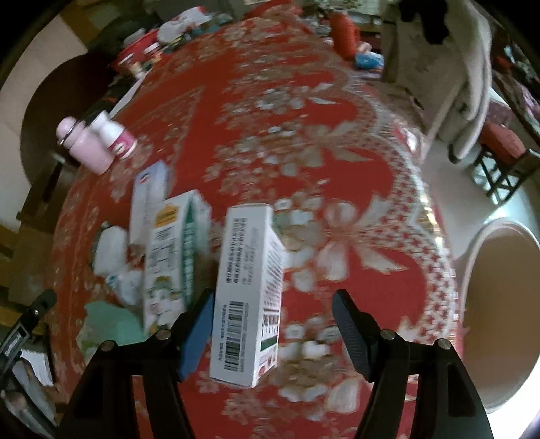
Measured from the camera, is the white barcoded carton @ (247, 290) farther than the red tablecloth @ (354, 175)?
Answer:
No.
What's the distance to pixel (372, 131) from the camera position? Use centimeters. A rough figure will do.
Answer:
18 centimeters, roughly.
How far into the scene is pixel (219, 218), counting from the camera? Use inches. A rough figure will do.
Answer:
It's 7 inches away.
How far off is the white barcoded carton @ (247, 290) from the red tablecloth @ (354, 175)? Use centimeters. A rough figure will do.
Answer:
Approximately 14 centimeters.
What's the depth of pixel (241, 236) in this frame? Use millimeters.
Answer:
Maybe 108 millimeters.
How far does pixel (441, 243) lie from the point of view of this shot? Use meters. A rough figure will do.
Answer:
The camera is 0.13 meters from pixel (441, 243).
